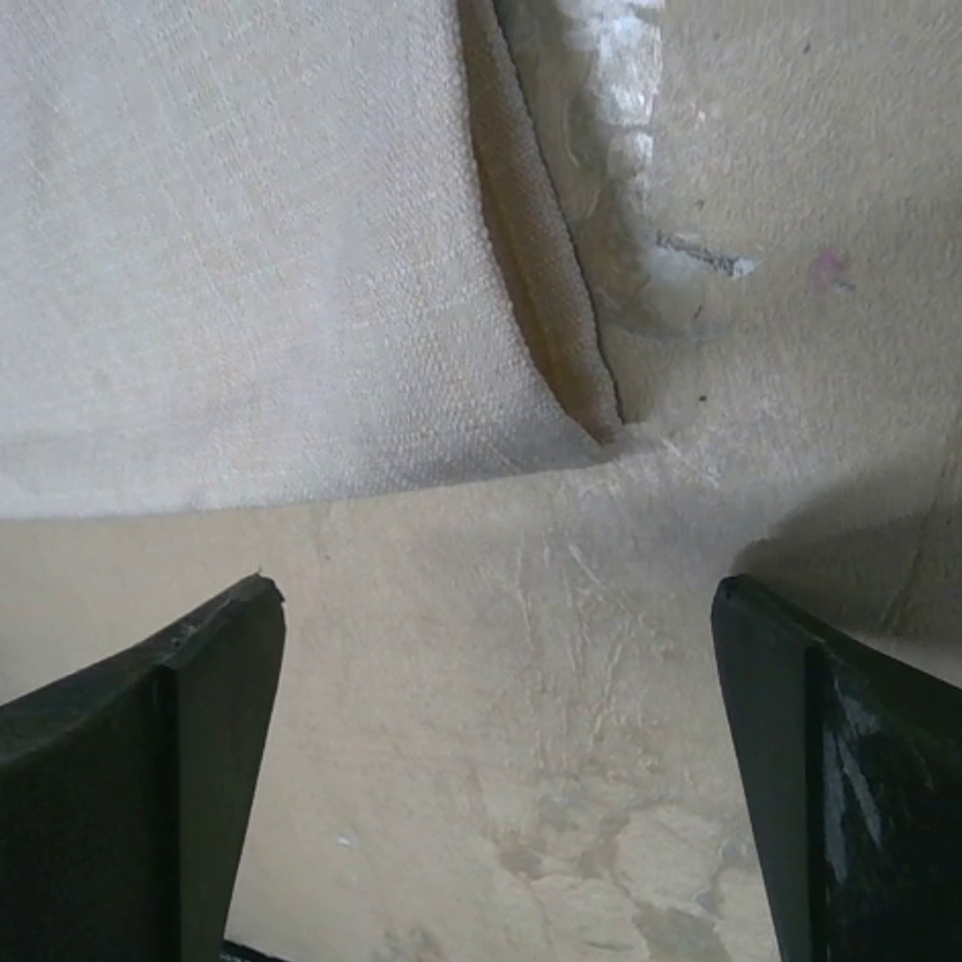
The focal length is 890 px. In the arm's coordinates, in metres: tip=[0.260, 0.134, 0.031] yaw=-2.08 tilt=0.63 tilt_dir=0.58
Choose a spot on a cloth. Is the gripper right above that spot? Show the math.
Cloth: at (68, 265)
Going straight down, the gripper lands at: (562, 529)
Gap right in the picture ≈ -0.128 m
Gap up in the picture ≈ 0.027 m
Picture right, in the arm's axes = (cos(yaw), sin(yaw)) = (cos(-2.08), sin(-2.08)) = (-0.487, -0.873)
Picture up, in the arm's axes = (-sin(yaw), cos(yaw)) = (0.873, -0.487)
Move = gap right × picture right + gap up × picture up = -0.128 × (-0.487, -0.873) + 0.027 × (0.873, -0.487) = (0.086, 0.099) m
Target = tip + move = (0.260, 0.134) + (0.086, 0.099) = (0.346, 0.233) m
Length of the move = √(0.086² + 0.099²) = 0.131 m
Lined up (within 0.02 m)? 0.131 ≥ 0.02, so no
